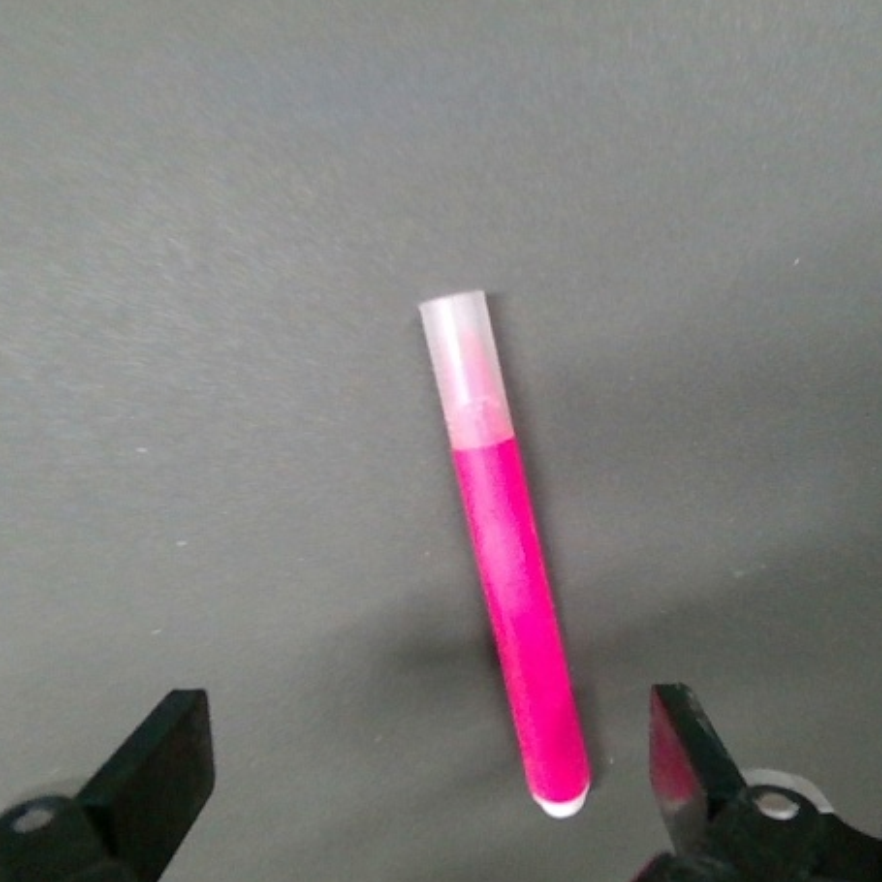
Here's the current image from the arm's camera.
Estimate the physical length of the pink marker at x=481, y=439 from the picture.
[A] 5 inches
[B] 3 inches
A
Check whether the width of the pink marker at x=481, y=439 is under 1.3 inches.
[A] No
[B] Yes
B
